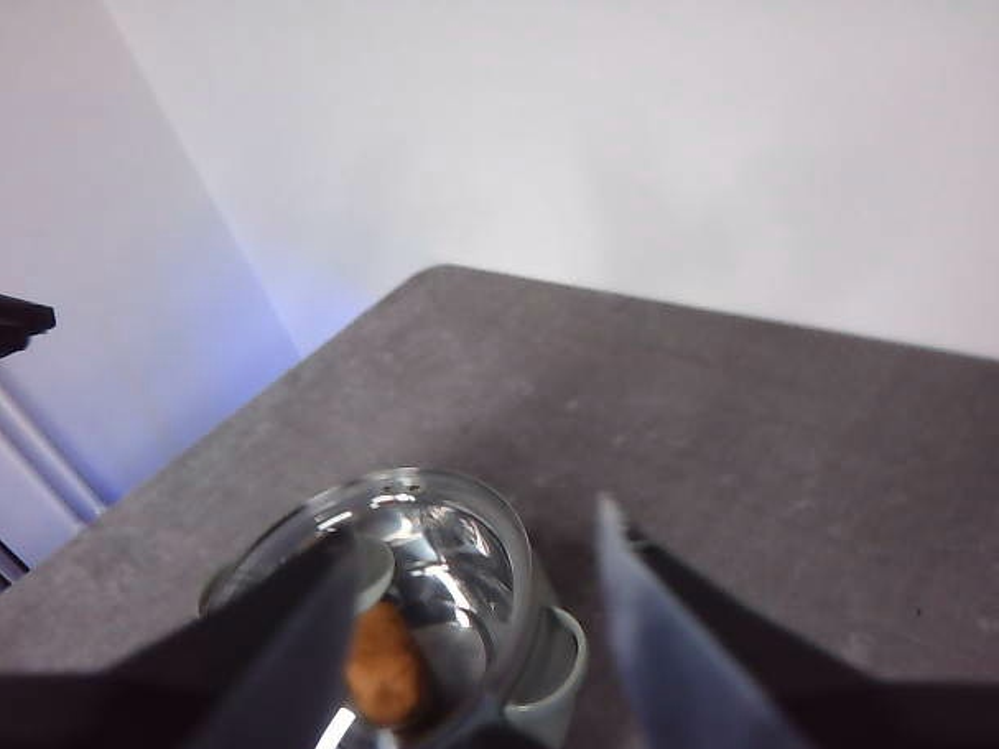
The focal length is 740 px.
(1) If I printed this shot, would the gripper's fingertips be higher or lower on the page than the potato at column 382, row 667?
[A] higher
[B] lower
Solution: [A]
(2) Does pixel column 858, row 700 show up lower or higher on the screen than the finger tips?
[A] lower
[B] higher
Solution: [A]
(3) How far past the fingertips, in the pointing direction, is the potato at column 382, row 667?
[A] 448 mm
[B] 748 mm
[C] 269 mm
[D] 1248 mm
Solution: [C]
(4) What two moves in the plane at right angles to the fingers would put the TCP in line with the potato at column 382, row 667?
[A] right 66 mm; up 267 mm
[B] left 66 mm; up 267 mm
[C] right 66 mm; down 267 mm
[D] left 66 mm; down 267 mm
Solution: [D]
